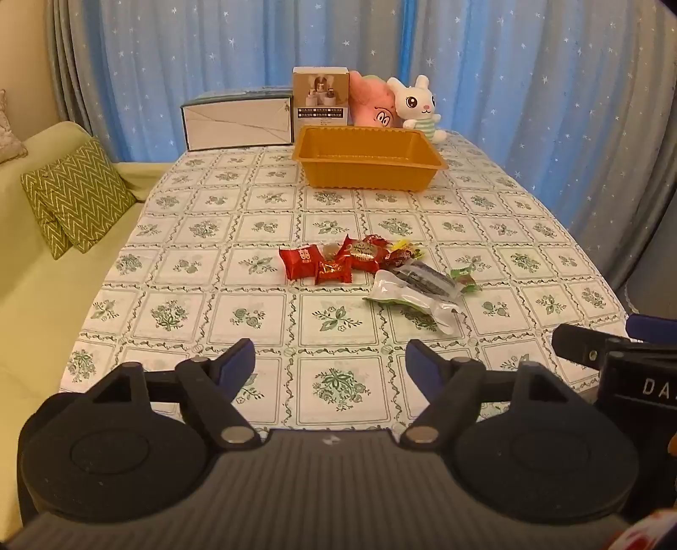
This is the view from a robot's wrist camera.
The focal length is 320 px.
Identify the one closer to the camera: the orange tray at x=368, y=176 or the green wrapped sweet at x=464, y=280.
green wrapped sweet

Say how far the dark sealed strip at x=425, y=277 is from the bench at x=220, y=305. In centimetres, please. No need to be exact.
25

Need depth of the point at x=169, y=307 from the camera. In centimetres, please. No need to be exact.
36

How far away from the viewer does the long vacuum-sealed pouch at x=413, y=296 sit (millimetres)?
349

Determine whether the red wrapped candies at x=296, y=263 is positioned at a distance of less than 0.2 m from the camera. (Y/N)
N

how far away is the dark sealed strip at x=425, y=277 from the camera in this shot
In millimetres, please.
374

